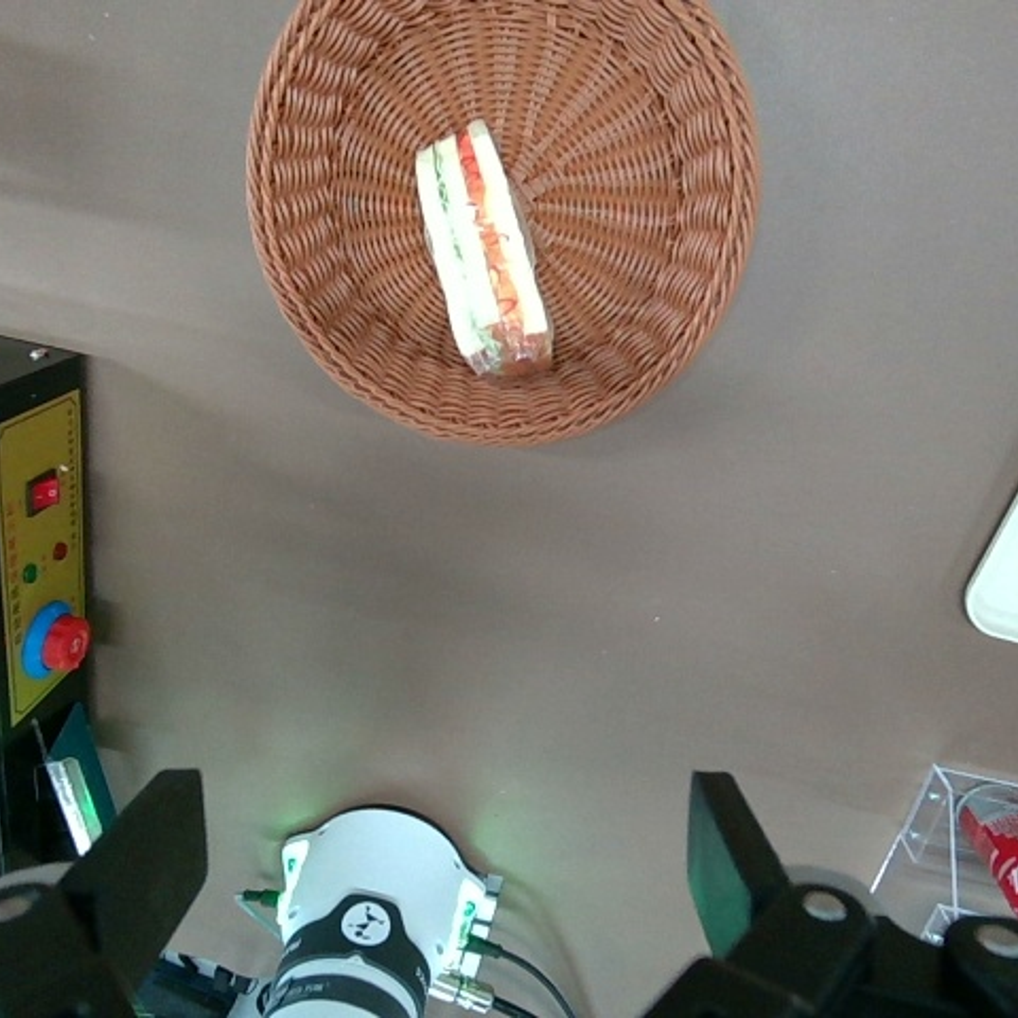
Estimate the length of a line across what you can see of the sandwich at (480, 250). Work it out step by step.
Physical size ~ 5.2 cm
Opposite edges: (434, 264), (526, 238)
Size in the image = sqrt((526 - 434)**2 + (264 - 238)**2) = 96 px
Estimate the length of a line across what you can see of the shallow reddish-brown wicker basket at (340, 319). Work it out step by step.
Physical size ~ 29.4 cm
Opposite edges: (251, 222), (756, 222)
Size in the image = 756 - 251 = 505 px
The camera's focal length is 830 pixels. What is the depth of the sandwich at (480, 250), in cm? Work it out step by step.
Depth = focal length * physical size / size in the image = 830 * 5.2 / 96 = 45.0 cm
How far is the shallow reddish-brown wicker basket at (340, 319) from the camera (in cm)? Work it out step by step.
Depth = focal length * physical size / size in the image = 830 * 29.4 / 505 = 48.3 cm
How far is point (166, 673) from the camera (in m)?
0.700
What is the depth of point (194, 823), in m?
0.144
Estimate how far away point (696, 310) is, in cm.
49.1
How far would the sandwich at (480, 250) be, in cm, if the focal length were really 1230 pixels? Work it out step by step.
Depth = focal length * physical size / size in the image = 1230 * 5.2 / 96 = 66.6 cm
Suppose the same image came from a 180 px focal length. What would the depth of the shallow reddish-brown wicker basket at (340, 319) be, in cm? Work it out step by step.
Depth = focal length * physical size / size in the image = 180 * 29.4 / 505 = 10.5 cm
